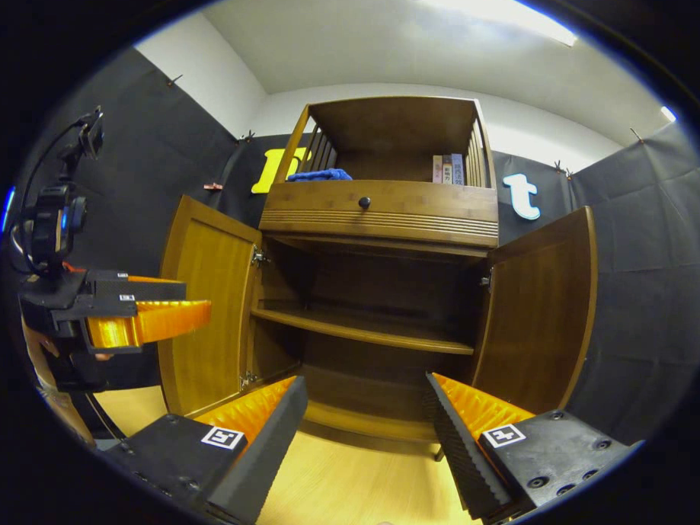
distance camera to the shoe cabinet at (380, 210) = 0.51 metres
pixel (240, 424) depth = 0.08 metres
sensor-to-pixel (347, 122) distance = 0.83 metres
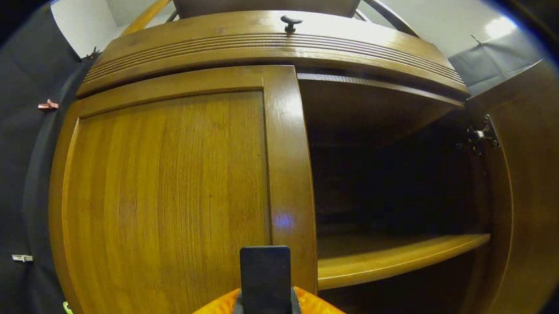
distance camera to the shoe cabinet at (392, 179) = 0.44 metres
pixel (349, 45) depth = 0.22 metres
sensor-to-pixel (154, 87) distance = 0.18 metres
